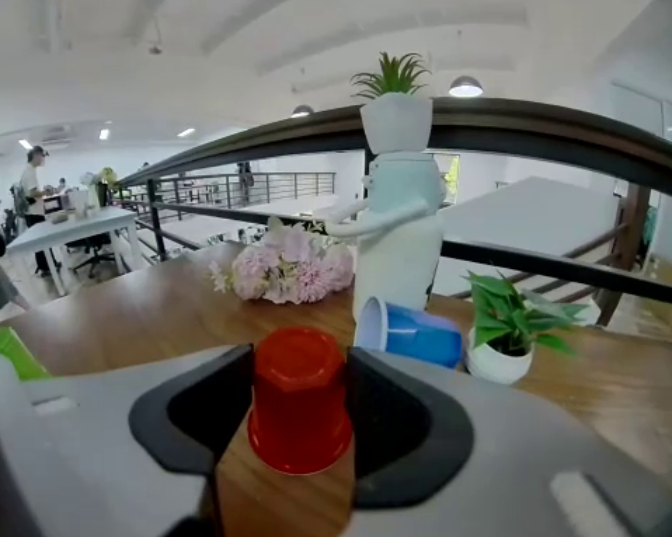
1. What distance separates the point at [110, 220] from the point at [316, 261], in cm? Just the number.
138.6
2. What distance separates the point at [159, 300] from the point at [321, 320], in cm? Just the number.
24.0
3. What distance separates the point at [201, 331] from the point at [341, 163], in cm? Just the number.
606.0
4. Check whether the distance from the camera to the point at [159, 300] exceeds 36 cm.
no
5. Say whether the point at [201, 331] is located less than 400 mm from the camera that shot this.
yes
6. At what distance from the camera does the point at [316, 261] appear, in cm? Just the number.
26.5
